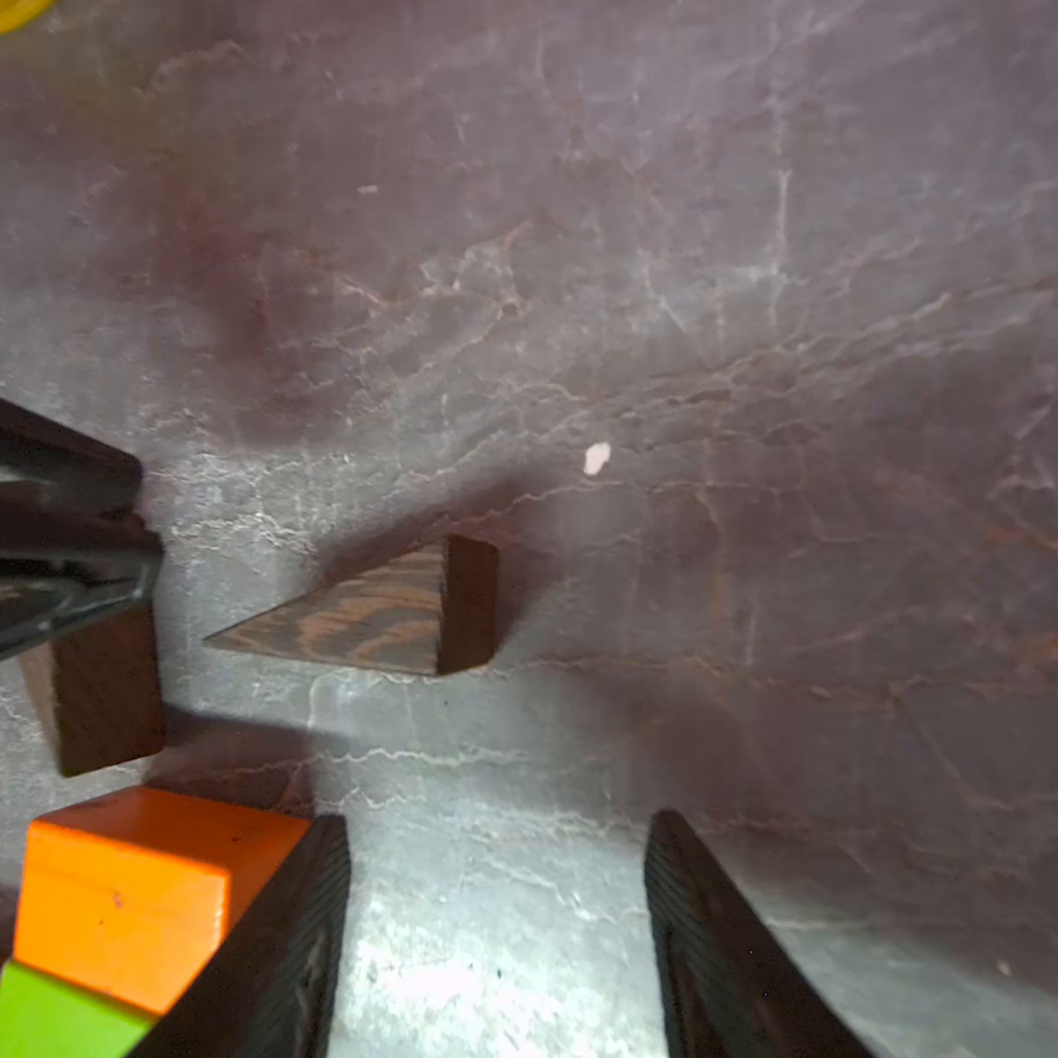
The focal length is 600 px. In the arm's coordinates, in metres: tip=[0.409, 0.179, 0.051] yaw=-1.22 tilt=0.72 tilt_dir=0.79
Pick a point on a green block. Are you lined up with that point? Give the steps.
Green block: pixel (55, 1019)
Going straight down, the gripper lands at: (554, 796)
Gap right in the image ≈ -0.105 m
Gap up in the image ≈ -0.047 m
Image right, in the arm's axes = (cos(yaw), sin(yaw)) = (cos(-1.22), sin(-1.22)) = (0.344, -0.939)
Image up, in the arm's axes = (-sin(yaw), cos(yaw)) = (0.939, 0.344)
Move = gap right × image right + gap up × image up = -0.105 × (0.344, -0.939) + (-0.047) × (0.939, 0.344) = (-0.080, 0.082) m
New position = tip + move = (0.409, 0.179) + (-0.080, 0.082) = (0.329, 0.261) m
Distance to move = √((-0.080)² + 0.082²) = 0.115 m
Lined up (within 0.02 m)? 0.115 ≥ 0.02, so no
